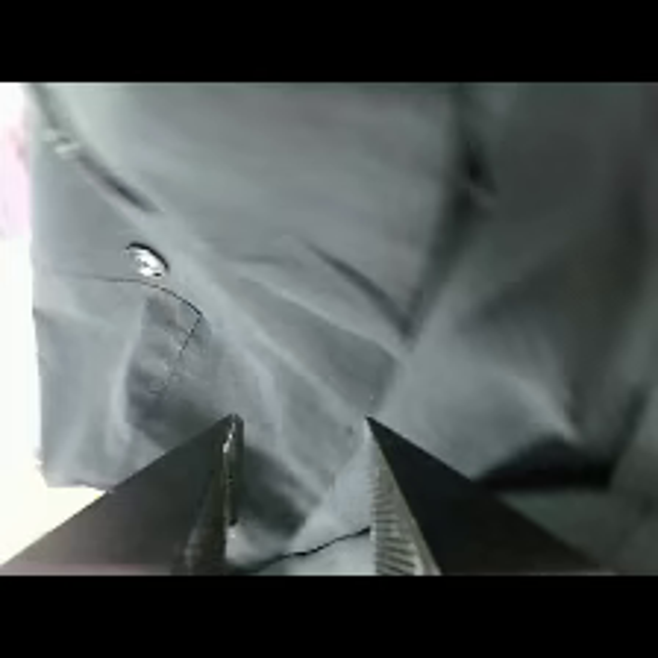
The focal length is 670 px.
The distance between the lens and the surface at x=389, y=345 is 7.6 inches.
The direct distance between the surface at x=280, y=151 and the surface at x=389, y=345 works out to 2.4 inches.
The depth of the surface at x=439, y=236 exceeds that of the surface at x=474, y=506 by 2.0 inches.
The range from the camera to the surface at x=330, y=230 is 7.0 inches.
The surface at x=568, y=274 and the surface at x=474, y=506 are 2.7 inches apart.
From where the picture was taken, the surface at x=568, y=274 is about 6.2 inches away.
In camera coordinates, the surface at x=430, y=553 has a depth of 4.3 inches.
